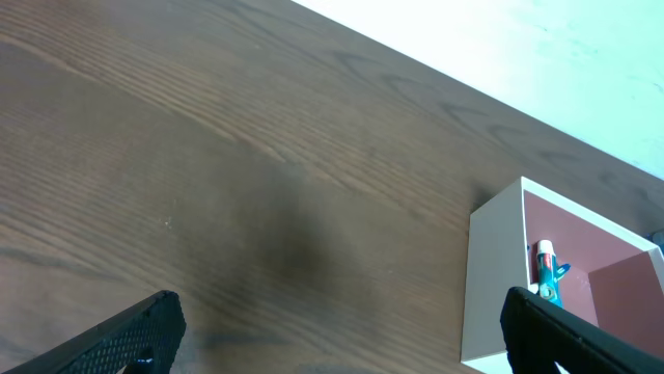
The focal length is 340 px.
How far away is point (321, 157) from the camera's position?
1.370 feet

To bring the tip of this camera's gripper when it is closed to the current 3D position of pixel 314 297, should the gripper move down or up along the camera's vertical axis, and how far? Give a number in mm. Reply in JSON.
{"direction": "down", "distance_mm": 71}

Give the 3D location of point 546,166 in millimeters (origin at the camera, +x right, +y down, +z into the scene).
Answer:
(361, -36, 572)

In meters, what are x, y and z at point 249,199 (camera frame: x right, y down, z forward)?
(-0.090, 0.013, 0.354)

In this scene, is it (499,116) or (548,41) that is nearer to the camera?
(548,41)

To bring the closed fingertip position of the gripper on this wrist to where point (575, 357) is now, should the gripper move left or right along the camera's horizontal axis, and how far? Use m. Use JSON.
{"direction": "right", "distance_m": 0.043}

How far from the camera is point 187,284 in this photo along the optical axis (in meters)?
0.29

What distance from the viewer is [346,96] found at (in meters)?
0.50

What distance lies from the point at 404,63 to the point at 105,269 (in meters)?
0.54

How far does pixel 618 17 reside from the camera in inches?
19.39

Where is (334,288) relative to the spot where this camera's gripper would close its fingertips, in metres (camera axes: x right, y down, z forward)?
(0.001, 0.065, 0.236)

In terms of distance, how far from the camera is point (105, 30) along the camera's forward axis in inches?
16.45

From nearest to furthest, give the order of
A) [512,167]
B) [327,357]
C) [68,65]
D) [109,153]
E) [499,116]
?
[327,357], [109,153], [68,65], [512,167], [499,116]

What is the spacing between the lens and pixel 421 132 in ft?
1.68

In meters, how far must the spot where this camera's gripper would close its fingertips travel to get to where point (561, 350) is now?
0.06

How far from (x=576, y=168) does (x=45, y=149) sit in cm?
76.1

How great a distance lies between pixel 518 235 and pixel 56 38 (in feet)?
1.81

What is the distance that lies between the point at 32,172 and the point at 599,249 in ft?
2.01

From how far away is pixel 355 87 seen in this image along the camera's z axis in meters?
0.52

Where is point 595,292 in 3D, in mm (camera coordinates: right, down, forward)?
(330, 133, 422)

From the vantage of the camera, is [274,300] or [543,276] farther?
[543,276]

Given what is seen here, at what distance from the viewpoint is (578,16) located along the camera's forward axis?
503 millimetres

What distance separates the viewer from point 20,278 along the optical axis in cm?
25.3

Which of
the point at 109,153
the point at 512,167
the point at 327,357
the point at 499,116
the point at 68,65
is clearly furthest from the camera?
the point at 499,116

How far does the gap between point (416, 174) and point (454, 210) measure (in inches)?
2.72

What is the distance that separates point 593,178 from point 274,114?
575 mm

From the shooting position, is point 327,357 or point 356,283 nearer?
point 327,357
